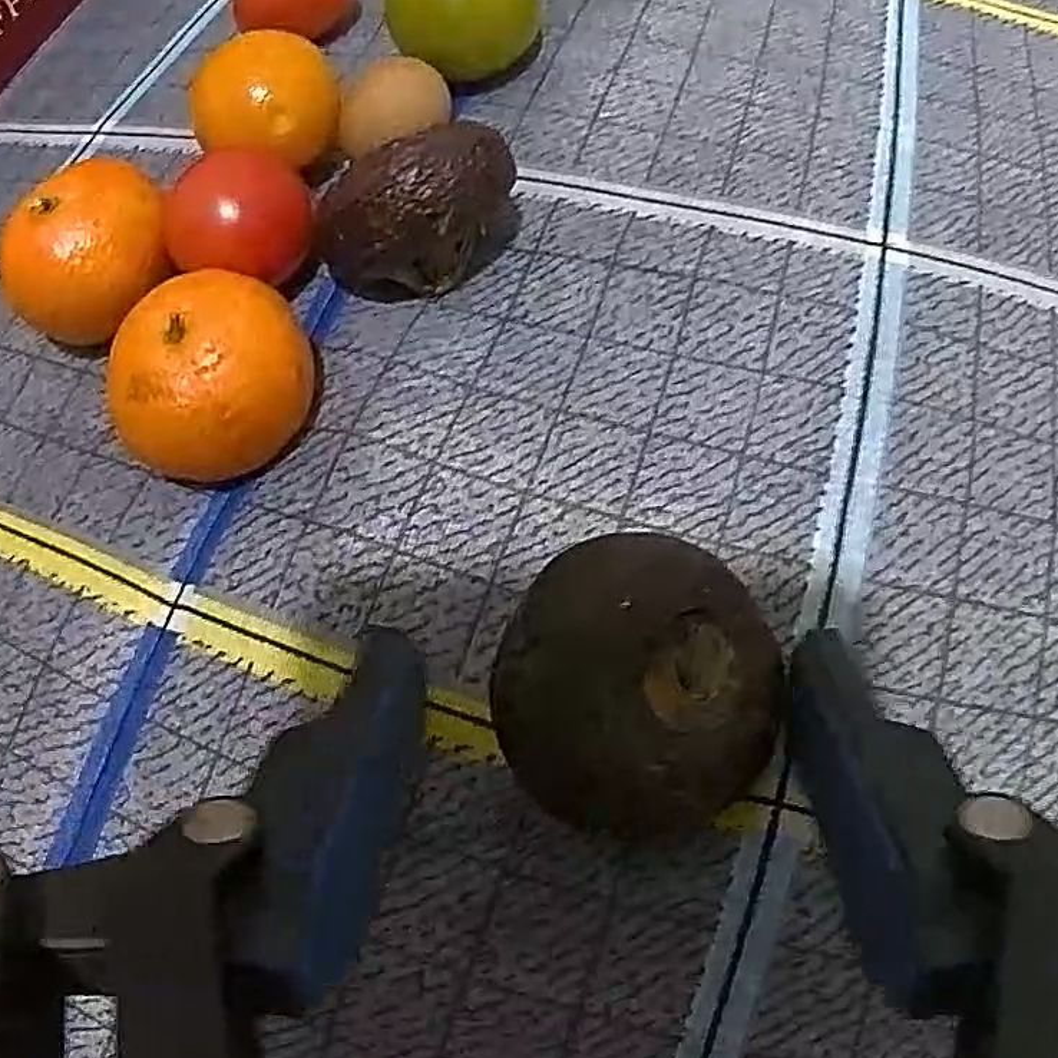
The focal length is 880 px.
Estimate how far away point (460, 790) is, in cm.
12.0
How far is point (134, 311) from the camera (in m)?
0.136
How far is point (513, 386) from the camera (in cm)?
15.7
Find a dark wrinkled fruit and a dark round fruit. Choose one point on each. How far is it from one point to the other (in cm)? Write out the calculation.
Dark wrinkled fruit: at (410, 207), depth ≈ 14.6 cm
Dark round fruit: at (635, 684), depth ≈ 10.1 cm
Difference in the image plane ≈ 7.7 cm
Depth difference = 14.6 − 10.1 = 4.5 cm
Distance = √(difference in the image plane² + depth difference²) = √(7.7² + 4.5²) = 8.9 cm
